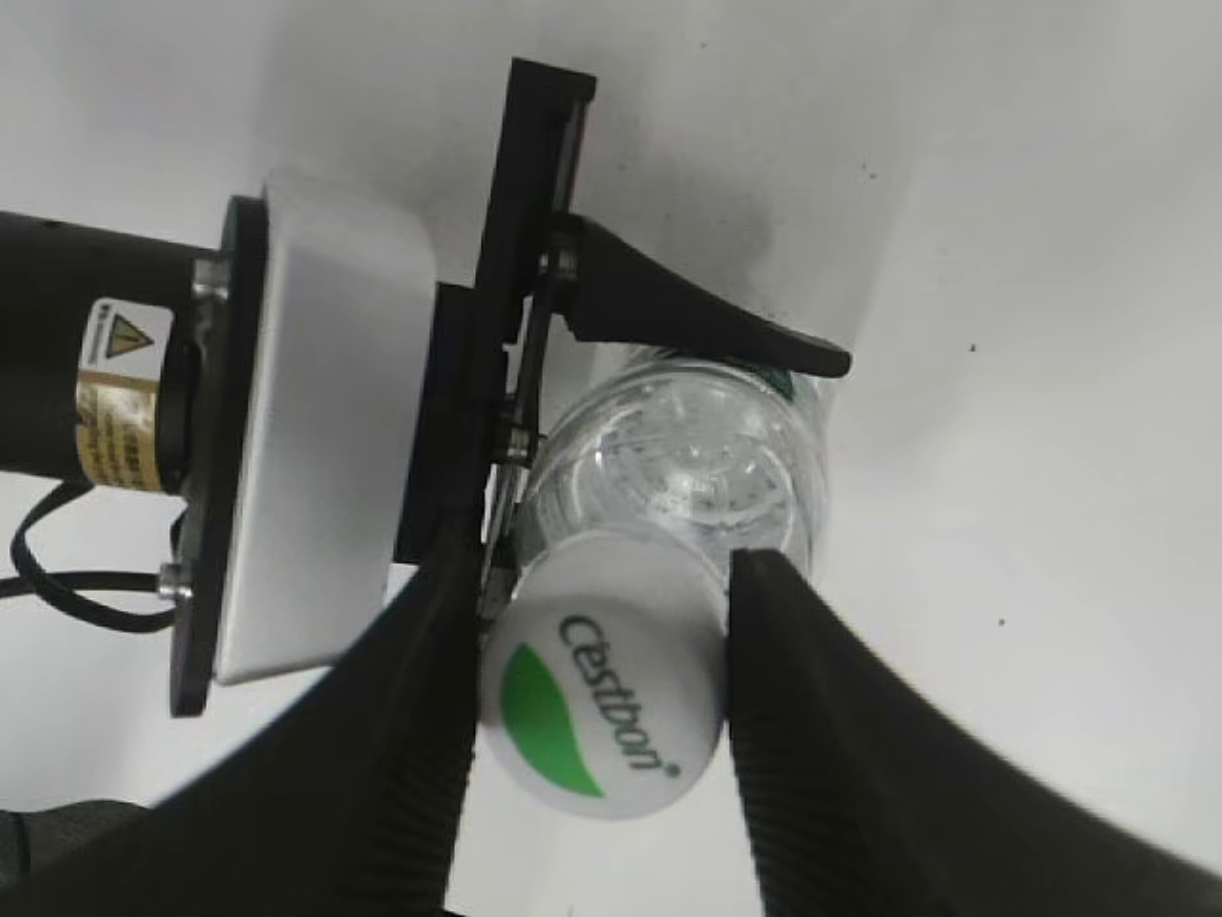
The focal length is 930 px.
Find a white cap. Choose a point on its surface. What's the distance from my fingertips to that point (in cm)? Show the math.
Where the fingertips would meet: at (607, 618), depth ≈ 12.1 cm
White cap: at (604, 654), depth ≈ 10.7 cm
Ahead = object depth - fingertip depth = 10.7 - 12.1 = -1.4 cm
Right of the fingertips ≈ 0.0 cm
Down from the fingertips ≈ 0.1 cm
Distance = sqrt(ahead^2 + right^2 + down^2) = sqrt((-1.4)^2 + 0.0^2 + 0.1^2) = 1.4 cm
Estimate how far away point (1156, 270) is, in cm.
24.8
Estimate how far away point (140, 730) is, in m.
0.357
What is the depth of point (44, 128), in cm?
29.7
